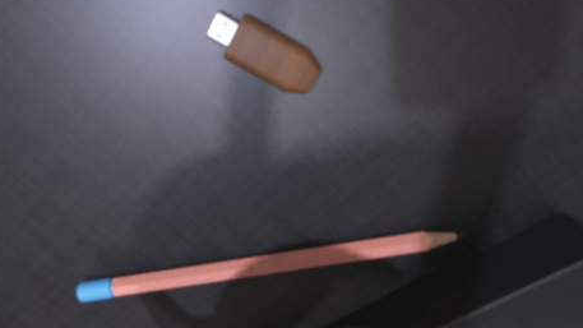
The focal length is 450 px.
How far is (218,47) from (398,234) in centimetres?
8.7

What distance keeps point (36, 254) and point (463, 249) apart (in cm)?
15.3

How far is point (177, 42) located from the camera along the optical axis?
13.4cm

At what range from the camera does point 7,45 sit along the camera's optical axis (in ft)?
0.434

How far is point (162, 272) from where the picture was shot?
15.4 centimetres

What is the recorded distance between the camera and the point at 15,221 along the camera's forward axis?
0.495 ft

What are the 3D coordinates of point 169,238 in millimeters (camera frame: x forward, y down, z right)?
(155, 26, -44)

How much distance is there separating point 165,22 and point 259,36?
0.029 m

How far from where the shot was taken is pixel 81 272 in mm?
158

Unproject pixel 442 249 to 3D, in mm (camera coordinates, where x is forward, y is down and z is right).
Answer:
(159, 30, 52)

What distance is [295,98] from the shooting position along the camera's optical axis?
141 mm

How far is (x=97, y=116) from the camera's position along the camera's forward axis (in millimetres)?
140

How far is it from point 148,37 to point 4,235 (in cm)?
9.0

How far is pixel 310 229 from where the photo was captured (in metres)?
0.155

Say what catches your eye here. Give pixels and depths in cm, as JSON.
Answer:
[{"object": "plug", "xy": [264, 52], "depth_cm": 13.0}, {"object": "pencil", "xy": [263, 264], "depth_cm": 15.1}]
